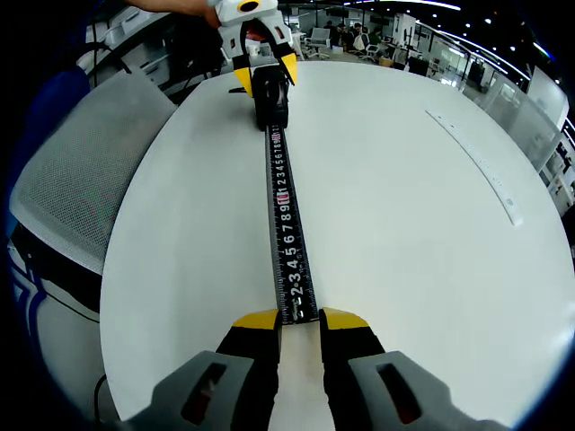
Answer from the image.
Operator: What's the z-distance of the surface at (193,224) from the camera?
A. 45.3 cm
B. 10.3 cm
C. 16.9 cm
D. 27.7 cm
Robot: C
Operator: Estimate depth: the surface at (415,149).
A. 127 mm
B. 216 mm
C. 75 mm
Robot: B
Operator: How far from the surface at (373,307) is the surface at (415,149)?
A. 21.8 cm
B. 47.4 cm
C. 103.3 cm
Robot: A
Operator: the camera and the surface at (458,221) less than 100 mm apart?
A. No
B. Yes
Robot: A
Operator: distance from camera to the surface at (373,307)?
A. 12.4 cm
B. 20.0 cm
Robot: A
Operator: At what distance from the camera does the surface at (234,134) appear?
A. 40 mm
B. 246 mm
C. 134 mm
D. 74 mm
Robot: B
